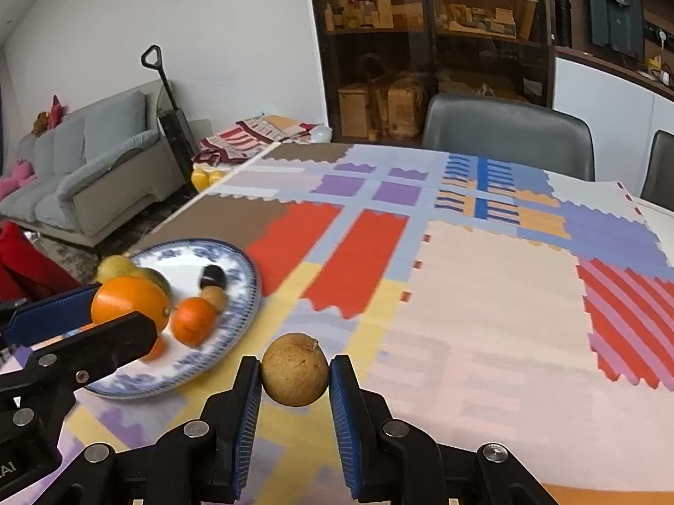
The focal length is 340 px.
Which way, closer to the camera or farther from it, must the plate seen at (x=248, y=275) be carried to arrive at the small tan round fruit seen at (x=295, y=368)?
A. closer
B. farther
A
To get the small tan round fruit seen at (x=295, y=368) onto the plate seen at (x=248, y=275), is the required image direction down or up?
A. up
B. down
A
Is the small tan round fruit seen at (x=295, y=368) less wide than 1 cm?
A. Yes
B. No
B
